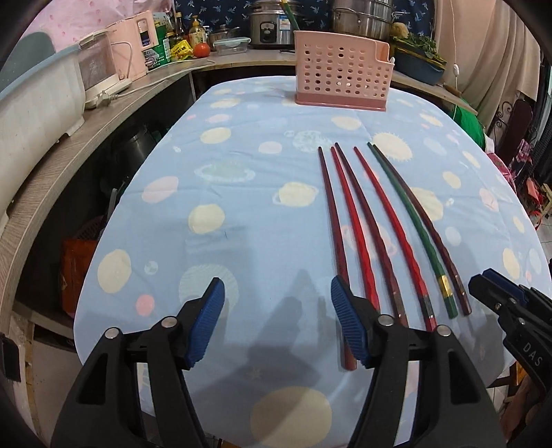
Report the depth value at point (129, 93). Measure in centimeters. Point (129, 93) sits about 30.8 cm away.
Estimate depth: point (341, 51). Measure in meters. 0.257 m from the camera.
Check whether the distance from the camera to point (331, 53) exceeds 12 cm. Yep
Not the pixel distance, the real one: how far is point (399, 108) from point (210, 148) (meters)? That's roughly 0.408 m.
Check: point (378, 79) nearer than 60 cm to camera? Yep
